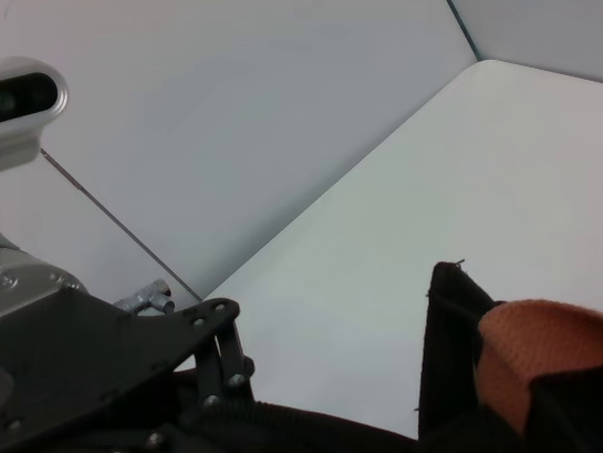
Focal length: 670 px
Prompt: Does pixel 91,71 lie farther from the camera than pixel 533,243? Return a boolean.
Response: True

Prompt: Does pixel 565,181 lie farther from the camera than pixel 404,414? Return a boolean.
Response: True

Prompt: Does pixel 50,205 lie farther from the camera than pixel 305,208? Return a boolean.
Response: False

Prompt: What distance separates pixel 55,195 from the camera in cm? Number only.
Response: 64.9

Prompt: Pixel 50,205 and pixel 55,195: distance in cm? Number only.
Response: 1.1

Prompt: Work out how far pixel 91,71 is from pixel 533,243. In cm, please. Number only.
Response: 41.4

